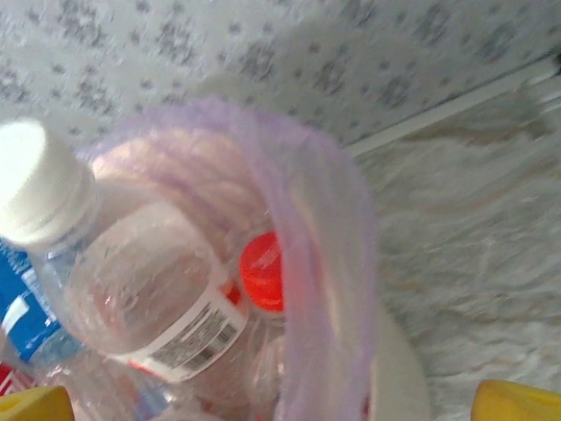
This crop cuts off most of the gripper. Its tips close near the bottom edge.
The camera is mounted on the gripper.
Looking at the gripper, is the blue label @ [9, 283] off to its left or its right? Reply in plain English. The side of the gripper that the blue label @ [9, 283] is on is the left.
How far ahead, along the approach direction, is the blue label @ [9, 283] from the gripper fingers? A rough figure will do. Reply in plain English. The remaining forward travel before the fingers are even with the blue label @ [9, 283] is 12 centimeters.
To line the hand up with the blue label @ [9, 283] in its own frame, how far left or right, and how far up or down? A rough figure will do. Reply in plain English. To line the gripper up with the blue label @ [9, 283] in its own frame, it should move 14 centimeters to the left and 4 centimeters down.
